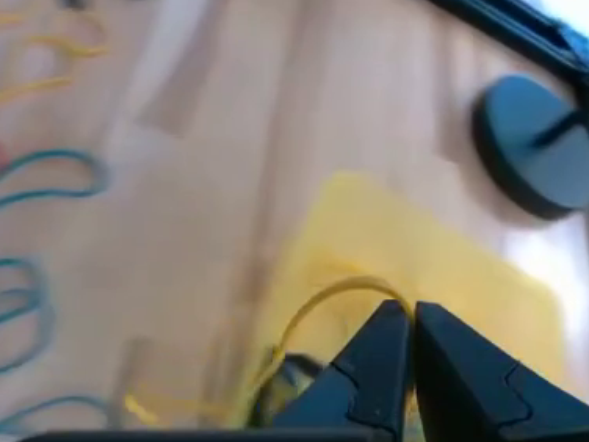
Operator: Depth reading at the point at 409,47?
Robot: about 48.2cm
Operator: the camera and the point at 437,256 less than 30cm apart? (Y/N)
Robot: N
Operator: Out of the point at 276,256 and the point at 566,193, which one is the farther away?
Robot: the point at 566,193
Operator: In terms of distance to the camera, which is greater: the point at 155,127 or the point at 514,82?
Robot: the point at 514,82
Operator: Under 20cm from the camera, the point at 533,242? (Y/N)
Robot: N
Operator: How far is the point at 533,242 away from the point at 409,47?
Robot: about 21.7cm
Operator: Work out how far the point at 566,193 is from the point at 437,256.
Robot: about 16.4cm
